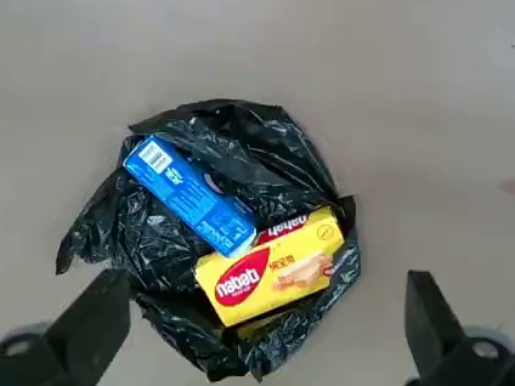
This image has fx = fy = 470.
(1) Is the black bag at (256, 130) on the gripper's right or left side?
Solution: Left.
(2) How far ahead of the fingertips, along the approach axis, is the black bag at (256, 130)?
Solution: About 43.4 cm.
